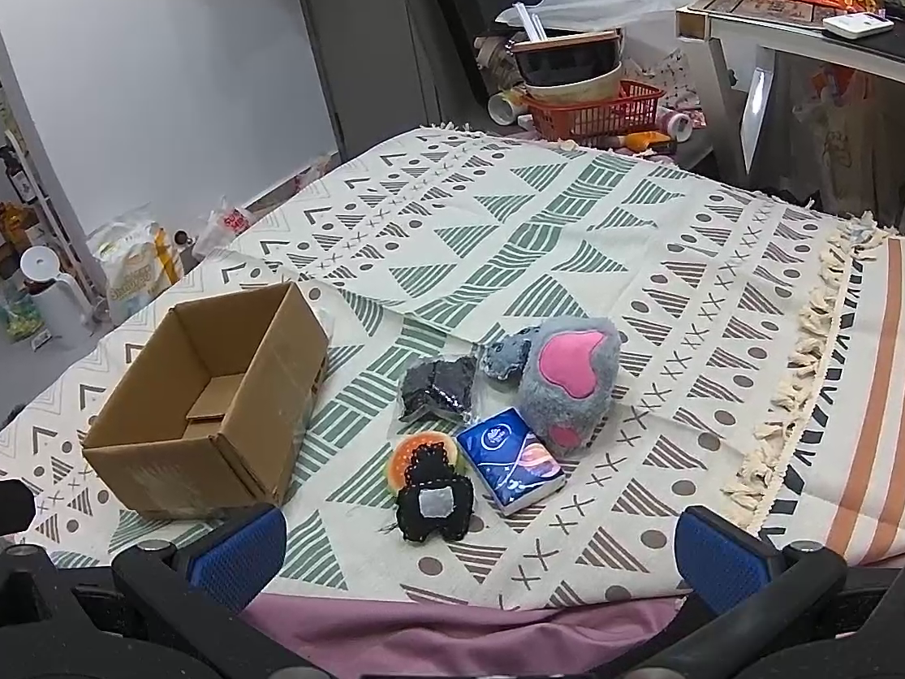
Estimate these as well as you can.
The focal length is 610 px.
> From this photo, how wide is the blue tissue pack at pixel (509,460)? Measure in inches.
2.0 inches.
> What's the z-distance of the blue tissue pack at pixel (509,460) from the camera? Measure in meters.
0.433 meters.
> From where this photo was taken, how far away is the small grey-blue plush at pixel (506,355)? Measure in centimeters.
49.9 centimeters.
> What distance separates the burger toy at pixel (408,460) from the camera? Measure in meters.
0.435 meters.
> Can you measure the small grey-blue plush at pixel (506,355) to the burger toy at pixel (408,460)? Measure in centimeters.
12.4 centimeters.
